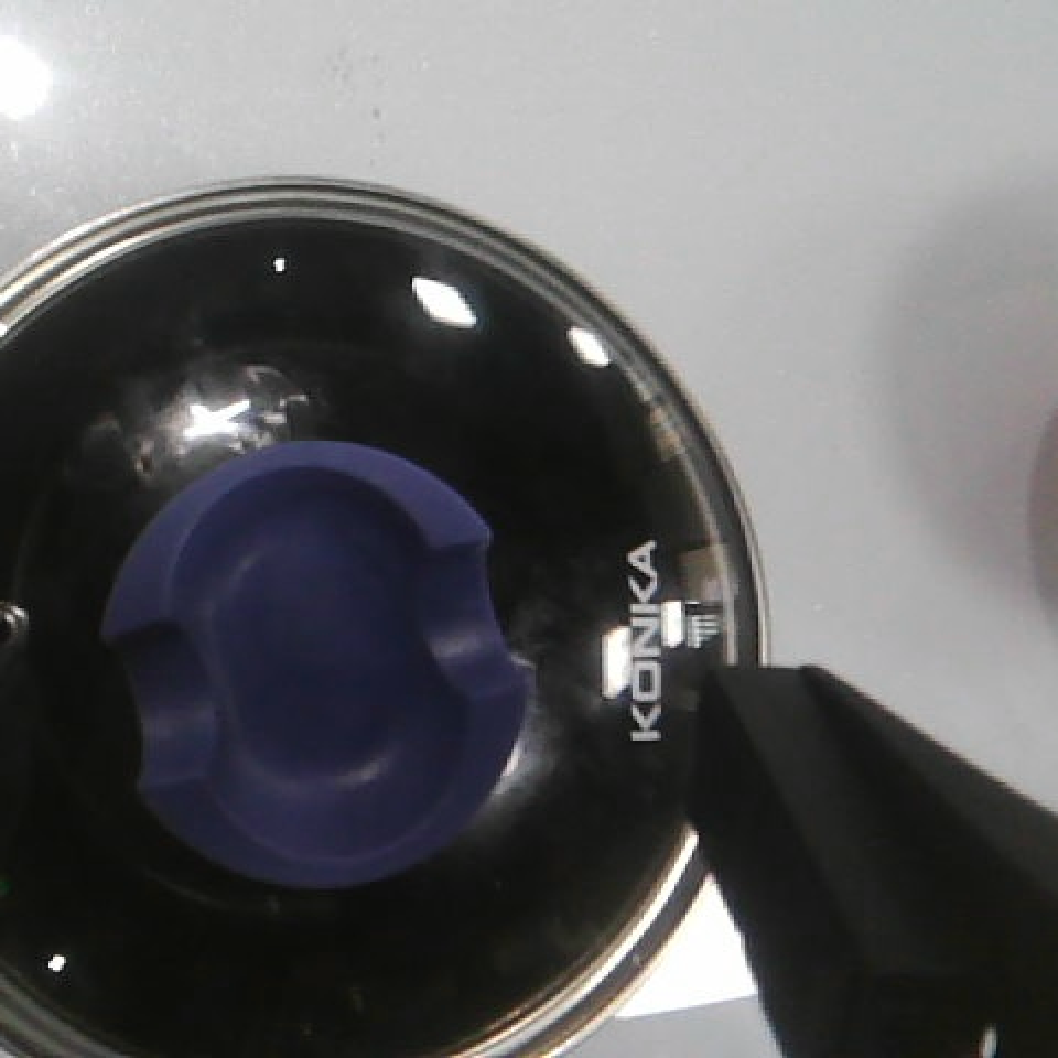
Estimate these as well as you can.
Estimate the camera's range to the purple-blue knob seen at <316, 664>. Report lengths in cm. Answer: 15.1
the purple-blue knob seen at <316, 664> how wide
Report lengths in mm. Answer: 51
